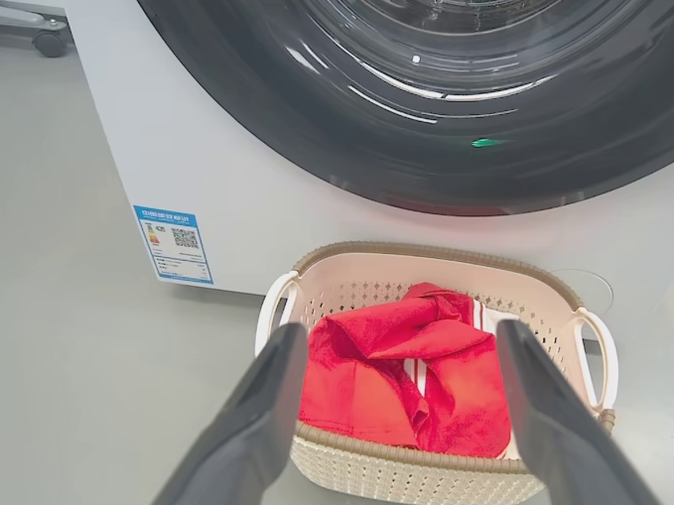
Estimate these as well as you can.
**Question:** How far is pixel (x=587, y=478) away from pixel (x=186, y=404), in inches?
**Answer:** Somewhere around 18.0 in.

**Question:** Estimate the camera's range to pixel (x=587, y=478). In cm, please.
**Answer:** Looks like 6.7 cm.

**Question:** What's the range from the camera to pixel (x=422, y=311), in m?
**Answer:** Around 0.445 m.

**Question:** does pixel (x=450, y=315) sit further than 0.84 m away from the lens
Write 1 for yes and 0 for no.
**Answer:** 0

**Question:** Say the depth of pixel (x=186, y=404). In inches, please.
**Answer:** I'd estimate 18.5 in.

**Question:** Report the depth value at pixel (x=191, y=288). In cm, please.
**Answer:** Close to 57.5 cm.

